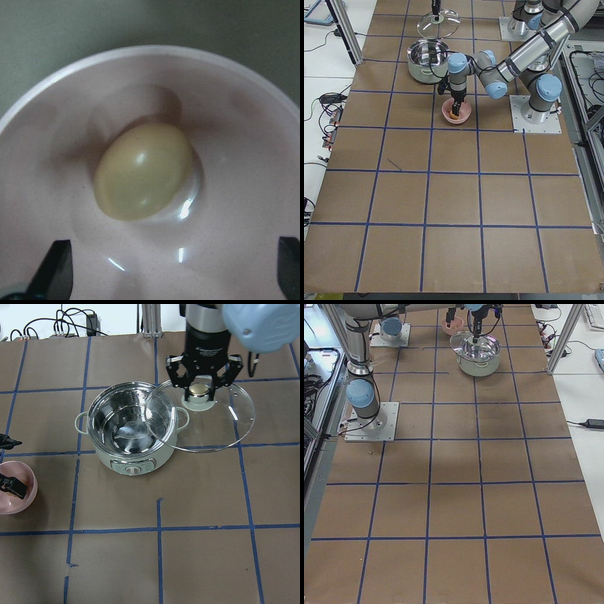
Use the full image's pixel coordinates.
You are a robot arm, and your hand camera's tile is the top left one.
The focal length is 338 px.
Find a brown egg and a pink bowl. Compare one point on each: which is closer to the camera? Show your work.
Brown egg: at (142, 171), depth ≈ 16.3 cm
Pink bowl: at (19, 140), depth ≈ 14.3 cm
Depths: 14.3 < 16.3
Answer: pink bowl
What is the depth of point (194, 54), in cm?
12.0
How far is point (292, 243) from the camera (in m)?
0.14
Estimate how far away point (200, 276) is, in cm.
18.3
